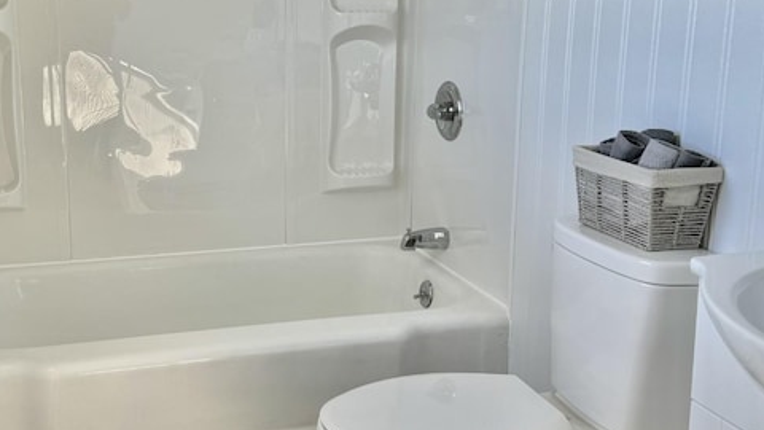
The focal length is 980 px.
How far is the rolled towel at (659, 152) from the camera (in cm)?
178.5
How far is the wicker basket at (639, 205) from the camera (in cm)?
177.7
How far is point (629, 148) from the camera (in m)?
1.896
